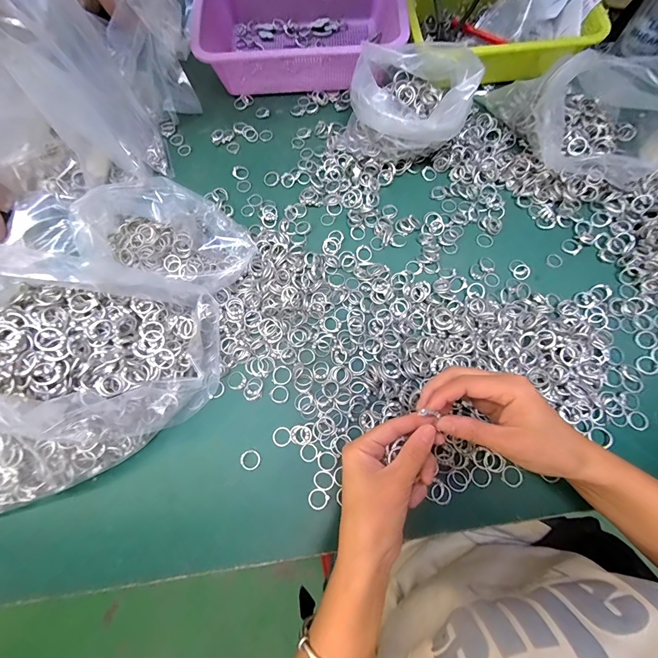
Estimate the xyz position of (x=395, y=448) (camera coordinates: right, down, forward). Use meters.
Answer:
(0.054, 0.096, 0.275)

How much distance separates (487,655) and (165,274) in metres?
0.410

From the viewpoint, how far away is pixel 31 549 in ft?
1.124

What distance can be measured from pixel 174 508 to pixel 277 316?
0.764 ft

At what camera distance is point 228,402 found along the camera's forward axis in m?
0.390

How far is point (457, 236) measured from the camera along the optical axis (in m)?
0.450

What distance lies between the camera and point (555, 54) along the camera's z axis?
1.552ft

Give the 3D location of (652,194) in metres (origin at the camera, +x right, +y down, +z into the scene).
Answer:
(0.429, -0.179, 0.454)

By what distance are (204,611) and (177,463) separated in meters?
0.871

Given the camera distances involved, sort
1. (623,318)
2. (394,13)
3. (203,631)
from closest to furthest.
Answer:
(623,318)
(394,13)
(203,631)

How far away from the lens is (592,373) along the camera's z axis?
0.379 meters

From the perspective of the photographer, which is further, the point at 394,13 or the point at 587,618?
the point at 394,13

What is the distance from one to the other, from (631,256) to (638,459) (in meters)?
0.241

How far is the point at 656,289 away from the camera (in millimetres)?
412

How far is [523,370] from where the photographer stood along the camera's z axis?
380mm

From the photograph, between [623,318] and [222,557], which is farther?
[623,318]

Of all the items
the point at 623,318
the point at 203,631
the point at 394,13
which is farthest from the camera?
the point at 203,631

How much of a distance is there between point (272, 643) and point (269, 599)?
3.70 inches

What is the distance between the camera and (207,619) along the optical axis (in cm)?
93.7

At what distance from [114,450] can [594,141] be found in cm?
68.3

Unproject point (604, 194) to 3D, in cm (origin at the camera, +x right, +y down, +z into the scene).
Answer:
(36.7, -17.9, 45.5)

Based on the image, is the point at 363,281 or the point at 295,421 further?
the point at 363,281

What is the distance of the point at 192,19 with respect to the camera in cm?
49.5
